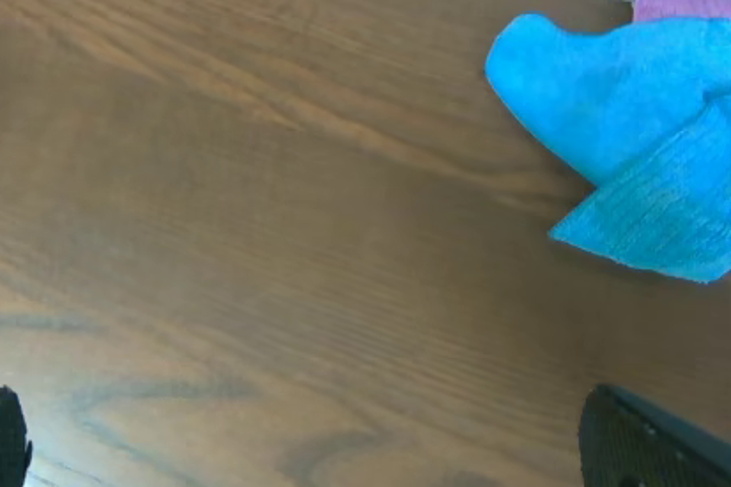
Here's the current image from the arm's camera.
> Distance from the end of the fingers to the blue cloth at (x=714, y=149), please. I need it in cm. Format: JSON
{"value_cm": 40.2}
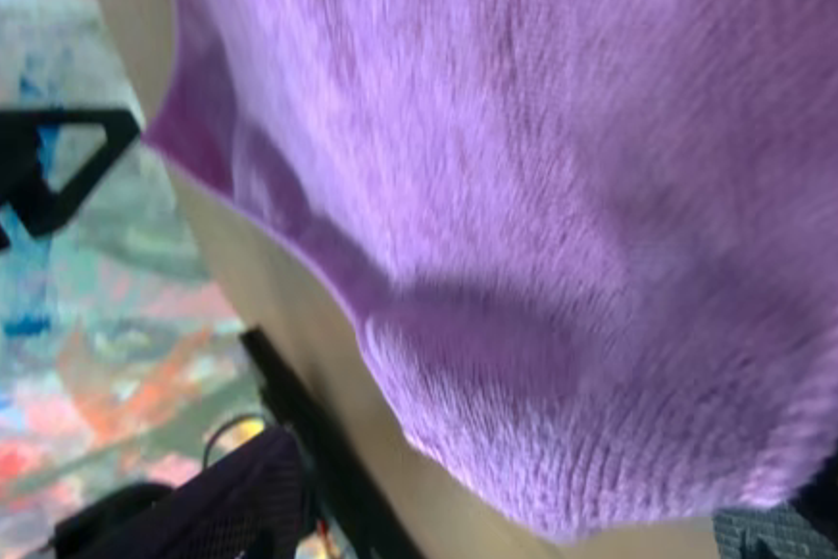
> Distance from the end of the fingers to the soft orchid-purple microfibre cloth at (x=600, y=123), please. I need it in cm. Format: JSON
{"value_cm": 5.4}
